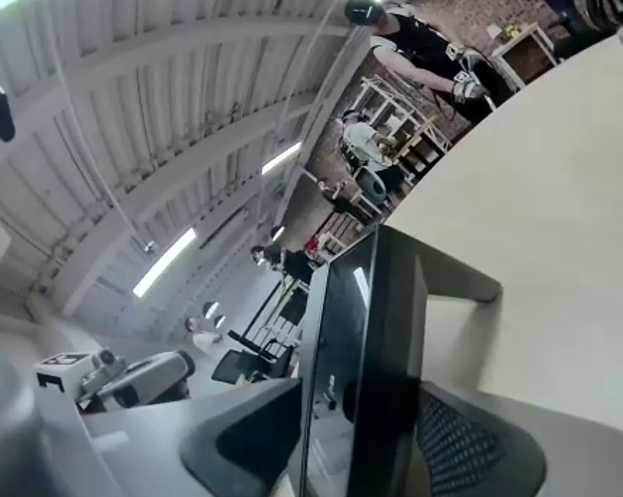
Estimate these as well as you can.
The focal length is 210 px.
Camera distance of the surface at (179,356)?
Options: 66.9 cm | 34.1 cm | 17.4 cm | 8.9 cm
17.4 cm
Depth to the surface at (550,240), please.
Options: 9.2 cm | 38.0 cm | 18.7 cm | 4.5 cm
9.2 cm
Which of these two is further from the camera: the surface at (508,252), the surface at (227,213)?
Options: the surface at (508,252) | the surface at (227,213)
the surface at (227,213)
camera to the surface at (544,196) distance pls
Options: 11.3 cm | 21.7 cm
11.3 cm
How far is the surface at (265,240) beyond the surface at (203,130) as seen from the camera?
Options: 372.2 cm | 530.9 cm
372.2 cm
